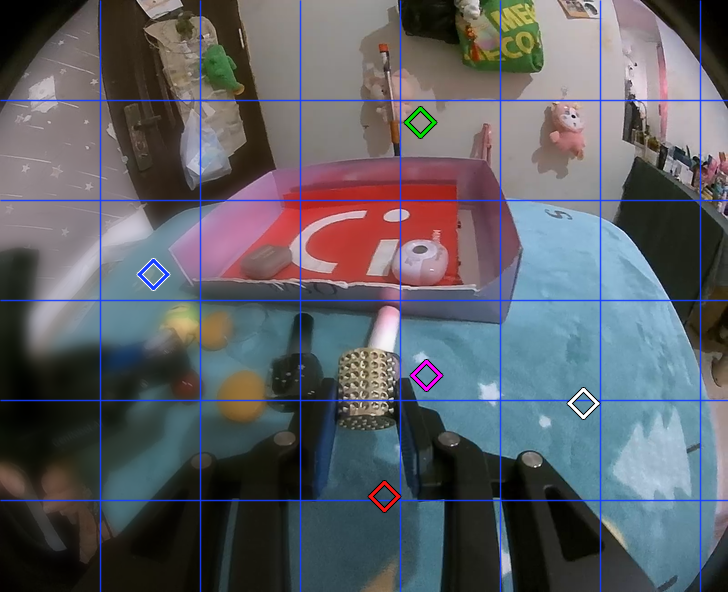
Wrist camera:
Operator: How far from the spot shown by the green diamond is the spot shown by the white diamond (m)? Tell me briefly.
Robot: Best guess: 1.225 meters.
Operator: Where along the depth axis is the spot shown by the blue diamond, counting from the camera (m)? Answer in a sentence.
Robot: The camera is 0.360 meters from the spot shown by the blue diamond.
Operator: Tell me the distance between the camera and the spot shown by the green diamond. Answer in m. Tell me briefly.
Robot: Roughly 0.973 meters.
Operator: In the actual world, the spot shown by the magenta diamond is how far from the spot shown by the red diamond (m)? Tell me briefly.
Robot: Best guess: 0.082 meters.
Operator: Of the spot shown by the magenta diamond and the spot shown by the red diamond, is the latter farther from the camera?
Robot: no
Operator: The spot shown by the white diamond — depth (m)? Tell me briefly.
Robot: Looks like 0.136 meters.
